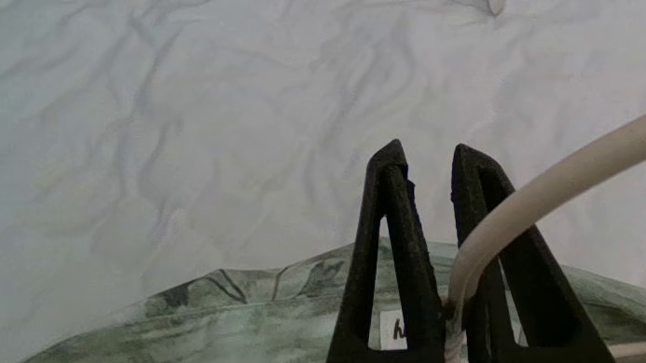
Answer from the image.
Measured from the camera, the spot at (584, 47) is fifty-nine centimetres away.
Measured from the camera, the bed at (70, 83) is sixty-four centimetres away.
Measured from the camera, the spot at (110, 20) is sixty-seven centimetres away.
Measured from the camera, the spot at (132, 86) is sixty-three centimetres away.
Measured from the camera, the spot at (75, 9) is sixty-eight centimetres away.
